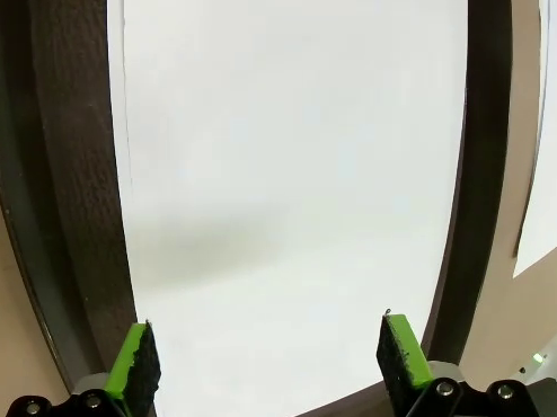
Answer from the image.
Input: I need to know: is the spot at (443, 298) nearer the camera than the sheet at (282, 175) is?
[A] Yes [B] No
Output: [B] No
